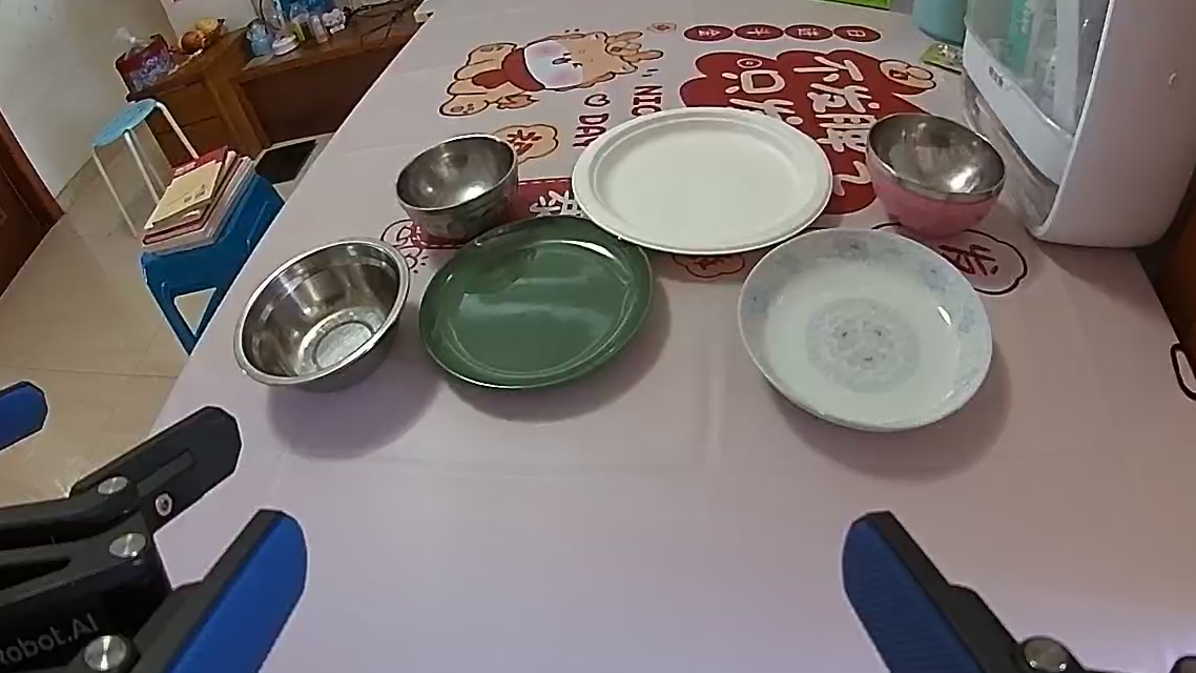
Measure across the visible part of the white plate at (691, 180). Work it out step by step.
Real size ≈ 22.8 cm
Edge pixels: (573, 177), (831, 186)
Size in the image = √((831 − 573)² + (186 − 177)²) = 258 px
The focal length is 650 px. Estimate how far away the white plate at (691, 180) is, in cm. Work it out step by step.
Depth = focal length × real size / size in the image = 650 × 22.8 / 258 = 57.4 cm
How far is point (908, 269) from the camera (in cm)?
43.5
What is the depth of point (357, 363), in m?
0.443
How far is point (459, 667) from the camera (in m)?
0.321
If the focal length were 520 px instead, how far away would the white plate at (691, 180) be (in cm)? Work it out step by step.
Depth = focal length × real size / size in the image = 520 × 22.8 / 258 = 46.0 cm
